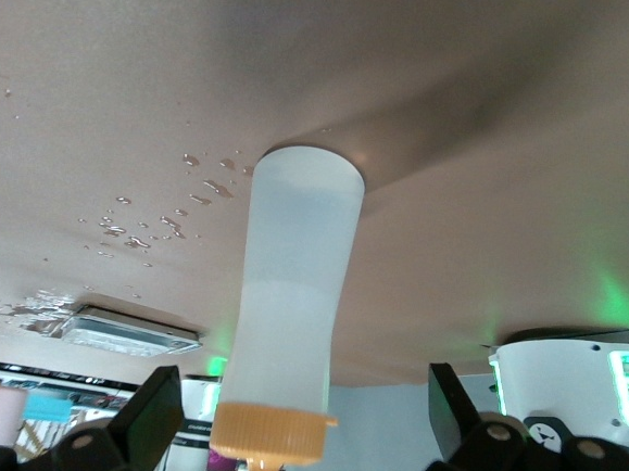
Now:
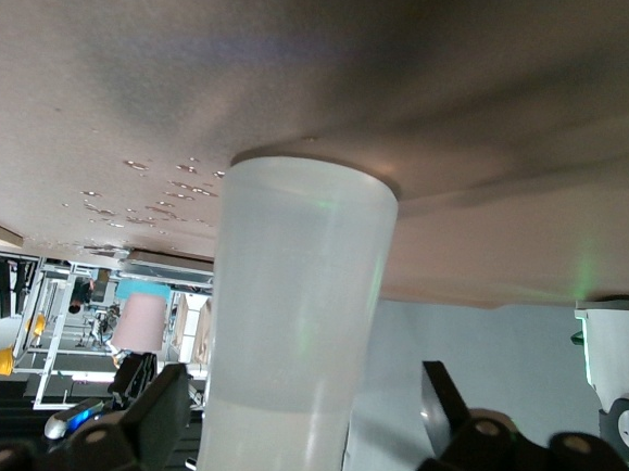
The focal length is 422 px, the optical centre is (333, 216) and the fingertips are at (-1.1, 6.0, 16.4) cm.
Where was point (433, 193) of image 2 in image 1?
[388, 182]
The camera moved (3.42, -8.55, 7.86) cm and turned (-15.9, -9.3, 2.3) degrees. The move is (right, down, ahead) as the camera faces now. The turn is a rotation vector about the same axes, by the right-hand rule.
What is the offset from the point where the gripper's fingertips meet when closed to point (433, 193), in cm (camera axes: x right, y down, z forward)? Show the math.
In image 1: (388, 182)
Lens distortion: small
With the camera's turn undone = (388, 182) rotated by (15.9, 9.3, -2.3) degrees = (462, 50)
Shift in y = 50 − 193 = -143 px
Pixels from centre = 50 − 216 = -166 px
Depth = (focal length × move down − pixels from centre × move ahead) / shift = (422 × (-8.55) − (-166) × 7.86) / (-143) = (-3608.1 − (-1304.76)) / (-143) = -2303.34 / (-143) = 16.1 cm
Right of the camera = (x − centre x) × depth / focal length = (433 − 333) × 16.1 / 422 = 3.8 cm
Down from the camera = (y − centre y) × depth / focal length = (193 − 216) × 16.1 / 422 = -0.9 cm
From the fingertips = (right, down, depth) − fingertips = (3.8, -0.9, 16.1) − (-1.1, 6.0, 16.4) = (4.9, -6.9, -0.3) cm
Is that point where the fingertips would close? no
